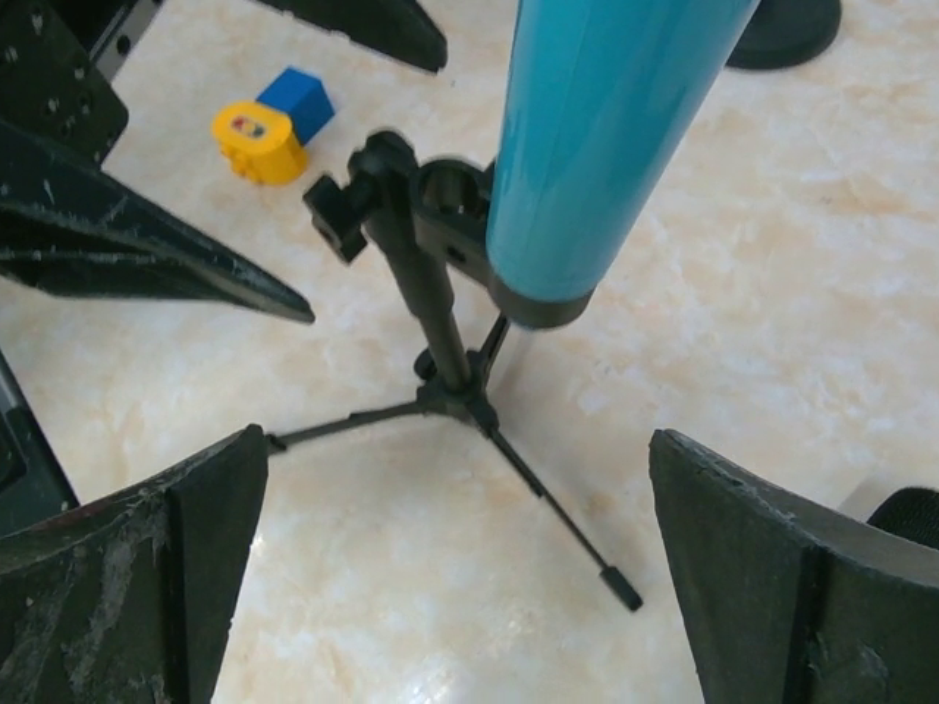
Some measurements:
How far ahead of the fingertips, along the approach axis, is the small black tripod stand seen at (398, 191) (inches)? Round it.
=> 3 in or so.
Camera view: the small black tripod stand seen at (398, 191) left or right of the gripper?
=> left
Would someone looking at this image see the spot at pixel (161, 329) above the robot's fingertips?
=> Yes.
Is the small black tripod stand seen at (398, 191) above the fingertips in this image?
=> Yes.
